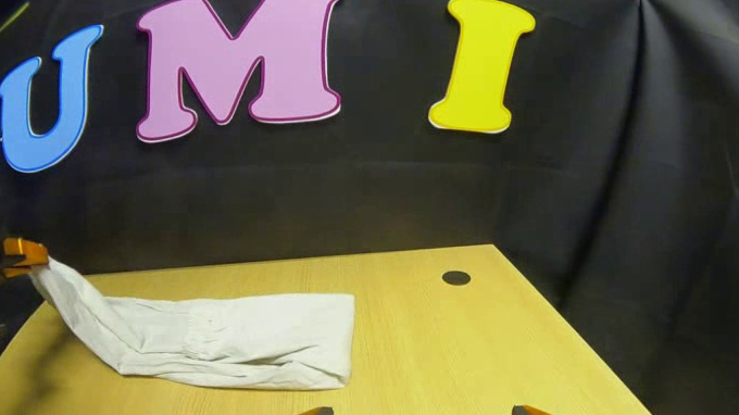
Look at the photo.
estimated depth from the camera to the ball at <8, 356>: no ball in this image
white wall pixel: white wall not found
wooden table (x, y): <425, 387>
